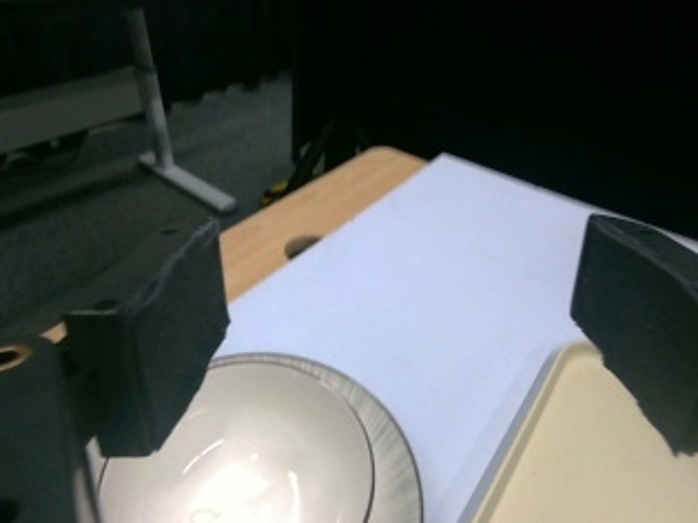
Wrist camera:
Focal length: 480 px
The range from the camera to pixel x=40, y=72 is 174.3 centimeters.
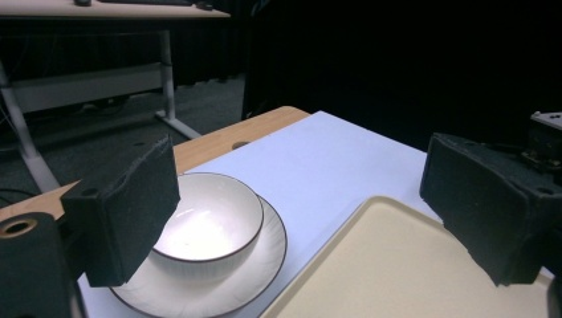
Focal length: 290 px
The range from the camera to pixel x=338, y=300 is 28.5 centimeters.
